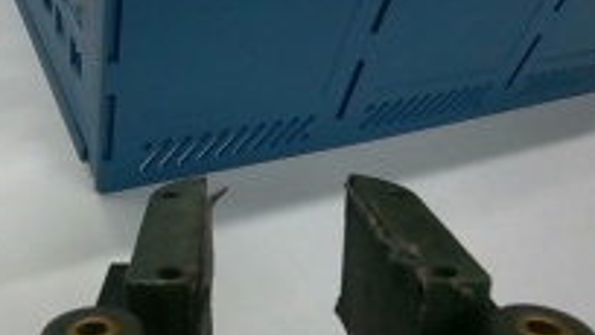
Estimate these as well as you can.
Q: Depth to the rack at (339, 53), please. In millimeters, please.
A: 201 millimeters
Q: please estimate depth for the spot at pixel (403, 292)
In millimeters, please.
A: 80 millimeters
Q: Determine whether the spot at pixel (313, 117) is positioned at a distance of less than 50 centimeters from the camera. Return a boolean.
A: true
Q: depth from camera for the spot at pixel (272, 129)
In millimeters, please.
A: 212 millimeters
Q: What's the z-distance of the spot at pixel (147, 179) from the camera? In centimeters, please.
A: 19.9 centimeters
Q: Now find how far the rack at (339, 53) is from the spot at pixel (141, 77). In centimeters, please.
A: 6.5 centimeters
